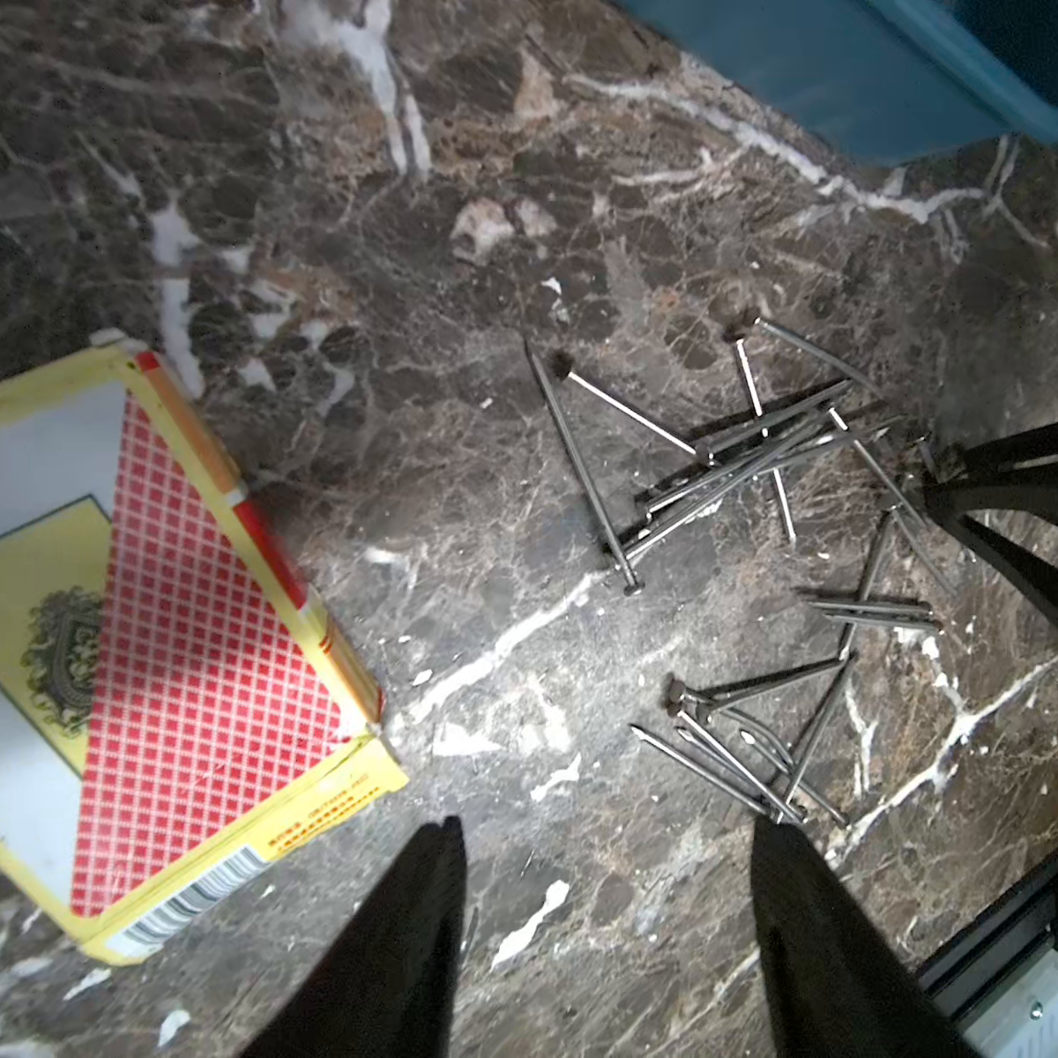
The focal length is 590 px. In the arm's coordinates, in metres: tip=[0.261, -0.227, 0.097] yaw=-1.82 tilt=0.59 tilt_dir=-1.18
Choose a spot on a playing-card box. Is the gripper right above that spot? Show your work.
Playing-card box: pixel (48, 607)
Going straight down, the gripper lands at: (473, 669)
Offset right in the picture ≈ -0.083 m
Offset up in the picture ≈ 0.033 m
Picture right, in the arm's axes = (cos(yaw), sin(yaw)) = (cos(-1.82), sin(-1.82)) = (-0.247, -0.969)
Picture up, in the arm's axes = (-sin(yaw), cos(yaw)) = (0.969, -0.247)
Move = offset right × picture right + offset up × picture up = -0.083 × (-0.247, -0.969) + 0.033 × (0.969, -0.247) = (0.052, 0.072) m
Target = tip + move = (0.261, -0.227) + (0.052, 0.072) = (0.313, -0.155) m
Distance to move = √(0.052² + 0.072²) = 0.089 m
Lined up (within 0.02 m)? 0.089 ≥ 0.02, so no
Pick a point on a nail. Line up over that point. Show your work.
Nail: pixel (541, 372)
Going straight down, the gripper lands at: (473, 669)
Offset right in the picture ≈ 0.021 m
Offset up in the picture ≈ 0.077 m
Picture right, in the arm's axes = (cos(yaw), sin(yaw)) = (cos(-1.82), sin(-1.82)) = (-0.247, -0.969)
Picture up, in the arm's axes = (-sin(yaw), cos(yaw)) = (0.969, -0.247)
Move = offset right × picture right + offset up × picture up = 0.021 × (-0.247, -0.969) + 0.077 × (0.969, -0.247) = (0.069, -0.039) m
Target = tip + move = (0.261, -0.227) + (0.069, -0.039) = (0.330, -0.266) m
Distance to move = √(0.069² + (-0.039)²) = 0.079 m
Lined up before moving (within 0.02 m)? 0.079 ≥ 0.02, so no
